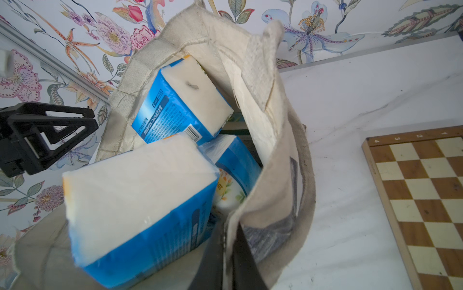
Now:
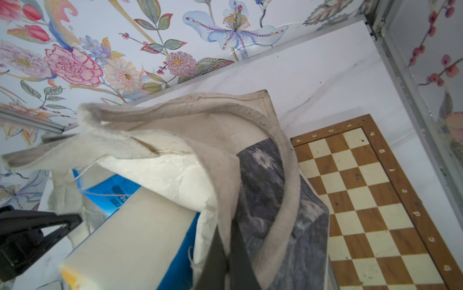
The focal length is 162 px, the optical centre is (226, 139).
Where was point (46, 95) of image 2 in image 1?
[117, 70]
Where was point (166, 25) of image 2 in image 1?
[244, 20]
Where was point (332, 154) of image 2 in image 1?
[421, 160]
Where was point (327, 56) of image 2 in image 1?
[409, 66]
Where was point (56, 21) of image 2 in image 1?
[154, 4]
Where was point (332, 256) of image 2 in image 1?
[419, 268]
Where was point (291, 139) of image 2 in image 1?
[368, 139]
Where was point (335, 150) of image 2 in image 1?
[425, 156]
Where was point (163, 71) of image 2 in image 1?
hidden
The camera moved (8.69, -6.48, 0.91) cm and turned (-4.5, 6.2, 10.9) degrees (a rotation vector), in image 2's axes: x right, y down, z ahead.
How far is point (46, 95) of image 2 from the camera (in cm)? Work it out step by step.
Same point in image 1: (117, 70)
Lens distortion: small, but non-square pixels can throw off triangulation
Depth by eye ≈ 56.0 cm
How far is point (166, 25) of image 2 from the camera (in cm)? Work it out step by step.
Same point in image 1: (244, 20)
Lens distortion: small, but non-square pixels can throw off triangulation
Depth by eye ≈ 37.2 cm
